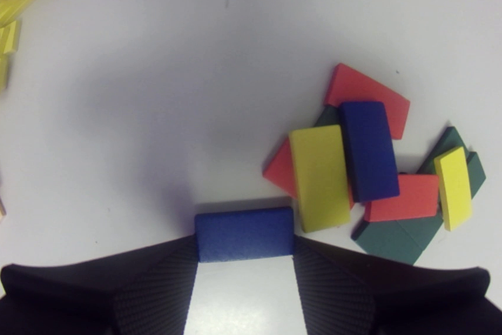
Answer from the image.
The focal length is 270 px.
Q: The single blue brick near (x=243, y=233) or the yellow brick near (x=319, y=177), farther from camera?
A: The single blue brick sits farther back.
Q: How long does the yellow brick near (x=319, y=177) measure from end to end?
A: Best guess, 0.042 m.
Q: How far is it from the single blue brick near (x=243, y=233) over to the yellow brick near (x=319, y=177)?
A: Roughly 0.053 m in a straight line.
